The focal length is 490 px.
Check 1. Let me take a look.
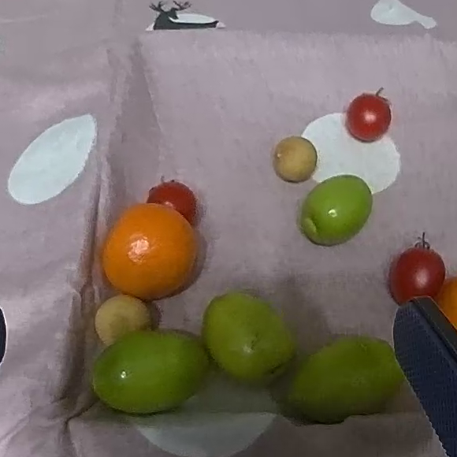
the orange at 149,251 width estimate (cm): 4.5
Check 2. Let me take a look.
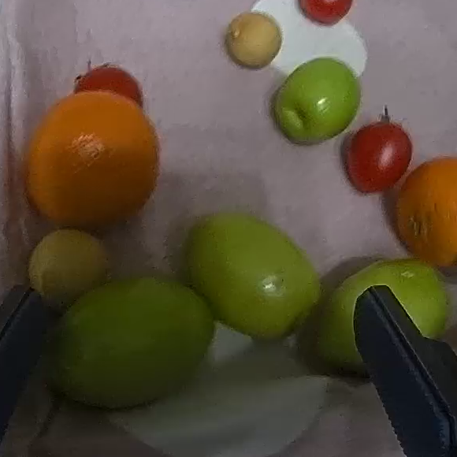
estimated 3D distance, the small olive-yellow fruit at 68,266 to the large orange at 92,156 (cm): 3.4
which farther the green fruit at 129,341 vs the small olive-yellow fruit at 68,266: small olive-yellow fruit
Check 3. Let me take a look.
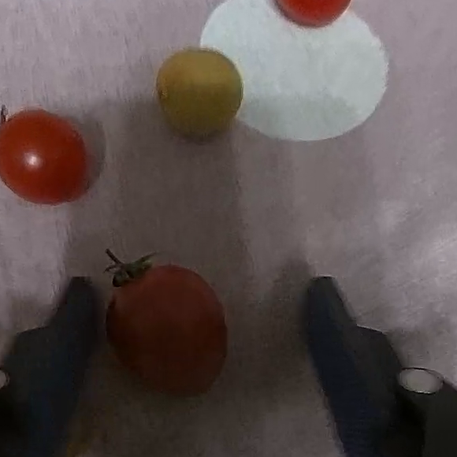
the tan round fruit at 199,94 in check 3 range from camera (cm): 13.8
